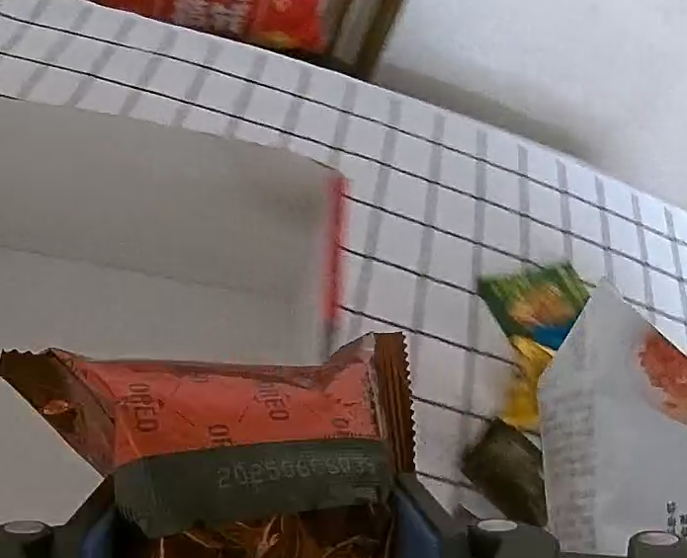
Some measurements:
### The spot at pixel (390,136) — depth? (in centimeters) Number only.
56.1

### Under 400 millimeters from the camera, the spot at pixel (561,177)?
no

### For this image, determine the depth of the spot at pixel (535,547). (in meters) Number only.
0.093

